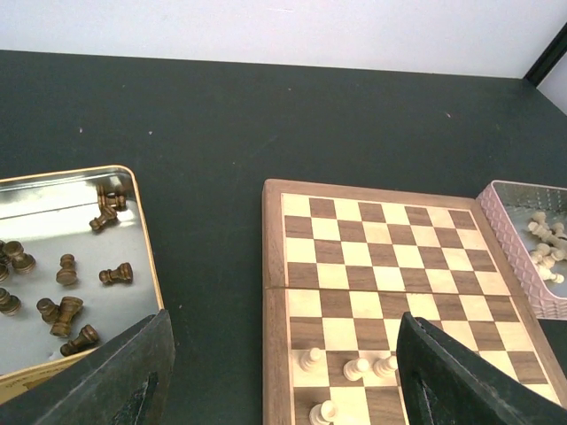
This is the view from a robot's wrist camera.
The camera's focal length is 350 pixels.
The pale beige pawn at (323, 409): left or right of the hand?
Right.

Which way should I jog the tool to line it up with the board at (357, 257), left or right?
Right.

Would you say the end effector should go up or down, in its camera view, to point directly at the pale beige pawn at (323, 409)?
Down.

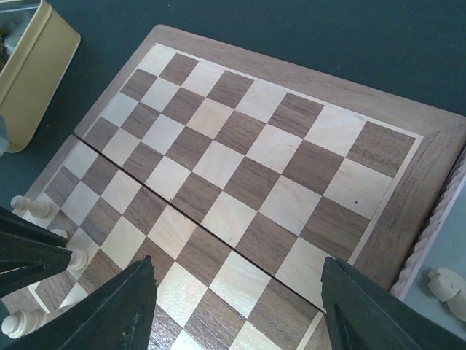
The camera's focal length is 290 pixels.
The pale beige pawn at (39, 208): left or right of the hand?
Left.

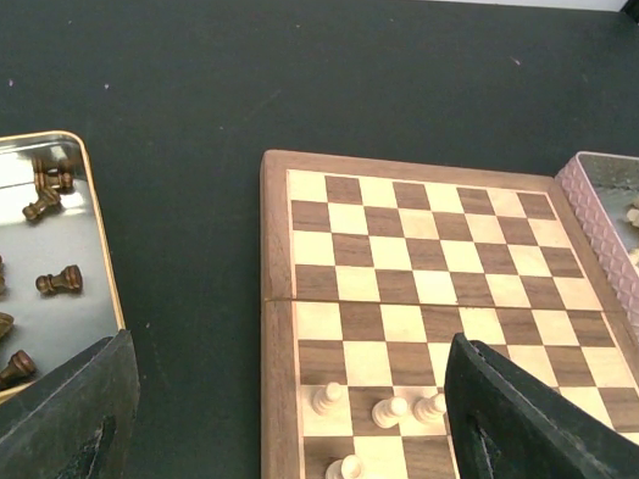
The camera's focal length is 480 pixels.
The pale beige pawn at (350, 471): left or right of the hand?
Right.

